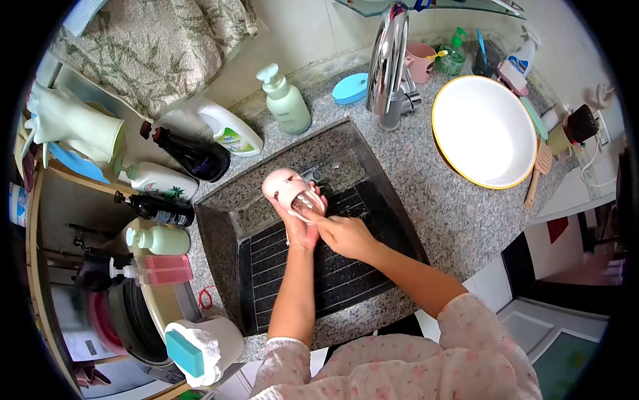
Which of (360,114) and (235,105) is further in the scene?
(360,114)

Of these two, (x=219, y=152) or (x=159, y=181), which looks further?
(x=219, y=152)

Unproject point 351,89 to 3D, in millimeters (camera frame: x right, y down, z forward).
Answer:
(69, -263, 437)

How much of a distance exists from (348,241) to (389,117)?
27.4 cm

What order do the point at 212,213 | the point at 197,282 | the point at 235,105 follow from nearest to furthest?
the point at 235,105, the point at 197,282, the point at 212,213

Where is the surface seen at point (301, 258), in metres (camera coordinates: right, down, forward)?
(-0.043, 0.119, 0.399)

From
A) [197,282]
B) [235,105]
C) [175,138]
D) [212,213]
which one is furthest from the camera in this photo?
[212,213]

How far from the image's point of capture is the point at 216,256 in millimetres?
516

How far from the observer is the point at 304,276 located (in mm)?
374

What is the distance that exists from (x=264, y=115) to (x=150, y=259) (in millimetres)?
469

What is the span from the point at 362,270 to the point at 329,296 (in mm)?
99

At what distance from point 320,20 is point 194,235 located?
24.02 inches

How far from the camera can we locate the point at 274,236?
0.63 meters

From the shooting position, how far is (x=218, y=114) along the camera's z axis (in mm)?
336

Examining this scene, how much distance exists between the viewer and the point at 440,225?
1.244 feet

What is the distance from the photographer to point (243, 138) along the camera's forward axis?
0.42 metres

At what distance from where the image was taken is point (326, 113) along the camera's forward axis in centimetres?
48.3

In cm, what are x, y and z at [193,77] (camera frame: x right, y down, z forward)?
(-19.1, -18.1, 21.8)

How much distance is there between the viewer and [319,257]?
52.6cm

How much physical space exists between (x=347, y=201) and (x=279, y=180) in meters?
0.26

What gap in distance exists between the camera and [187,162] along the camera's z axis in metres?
0.41

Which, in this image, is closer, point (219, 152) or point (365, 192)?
point (219, 152)

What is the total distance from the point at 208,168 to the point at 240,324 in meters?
0.42
